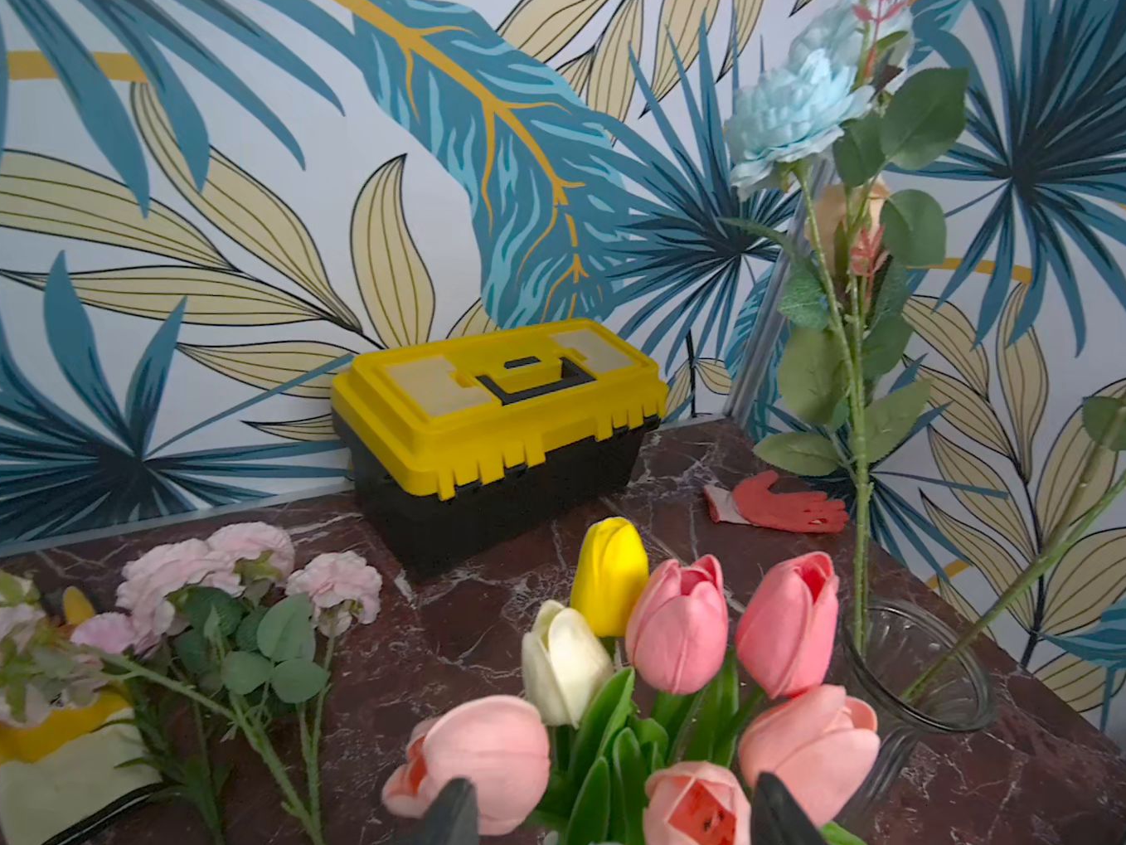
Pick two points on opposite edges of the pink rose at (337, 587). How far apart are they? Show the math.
True size ≈ 7.4 cm
Edge pixels: (313, 560), (368, 622)
Size in pixels = sqrt((368 - 313)^2 + (622 - 560)^2) = 83 px
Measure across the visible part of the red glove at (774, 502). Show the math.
True size ≈ 15.9 cm
Edge pixels: (738, 486), (840, 532)
Size in pixels = sqrt((840 - 738)^2 + (532 - 486)^2) = 112 px
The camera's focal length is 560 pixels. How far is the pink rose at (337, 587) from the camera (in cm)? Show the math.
Distance = focal length * true size / size in pixels = 560 * 7.4 / 83 = 49.9 cm
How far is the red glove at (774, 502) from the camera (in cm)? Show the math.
Distance = focal length * true size / size in pixels = 560 * 15.9 / 112 = 79.5 cm
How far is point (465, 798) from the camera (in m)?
0.09
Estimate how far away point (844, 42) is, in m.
0.29
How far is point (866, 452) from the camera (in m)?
0.35
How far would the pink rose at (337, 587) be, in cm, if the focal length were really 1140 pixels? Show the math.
Distance = focal length * true size / size in pixels = 1140 * 7.4 / 83 = 101.6 cm
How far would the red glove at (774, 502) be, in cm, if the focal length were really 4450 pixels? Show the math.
Distance = focal length * true size / size in pixels = 4450 * 15.9 / 112 = 631.7 cm
